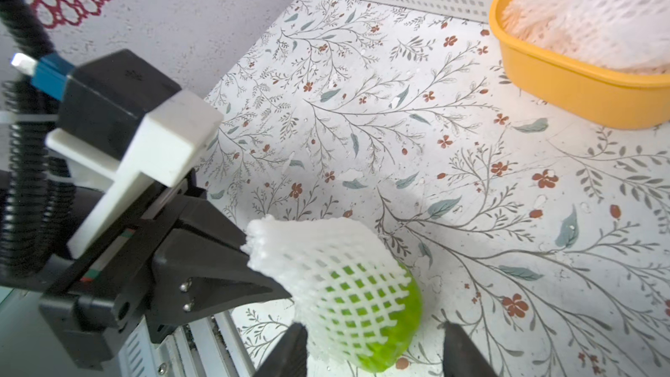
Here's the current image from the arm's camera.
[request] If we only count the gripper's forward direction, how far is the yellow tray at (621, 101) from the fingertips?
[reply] Roughly 13.2 centimeters.
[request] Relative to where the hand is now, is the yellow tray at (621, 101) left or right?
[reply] Right.
